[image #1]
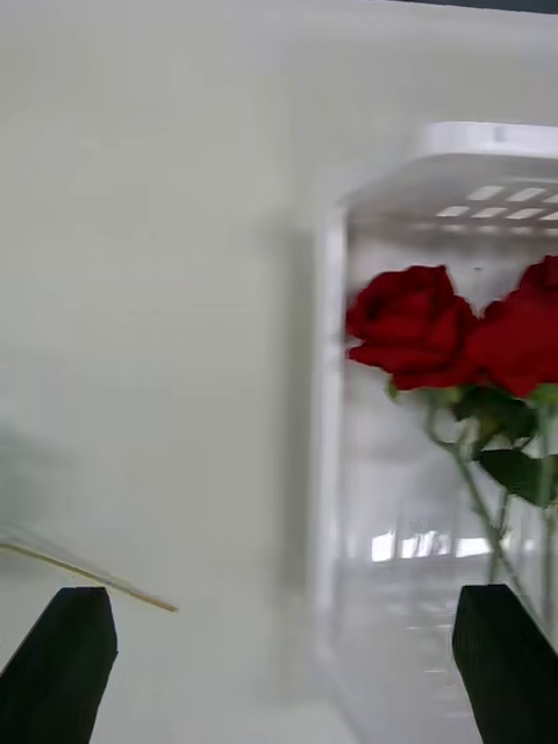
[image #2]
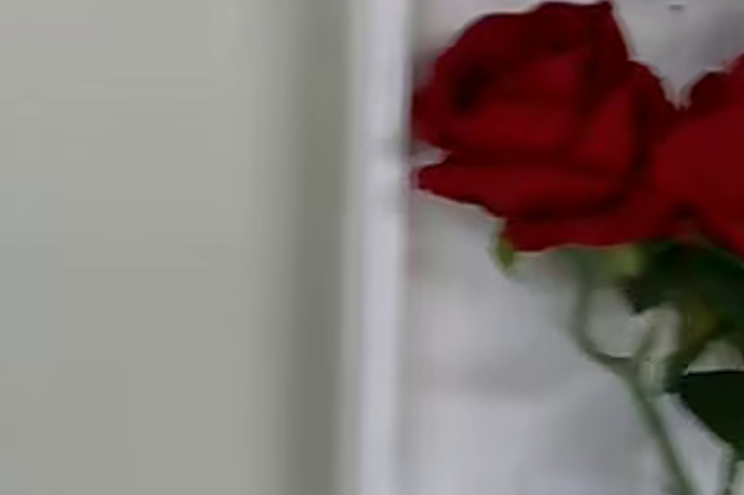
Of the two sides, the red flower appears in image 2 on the right.
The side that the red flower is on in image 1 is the right.
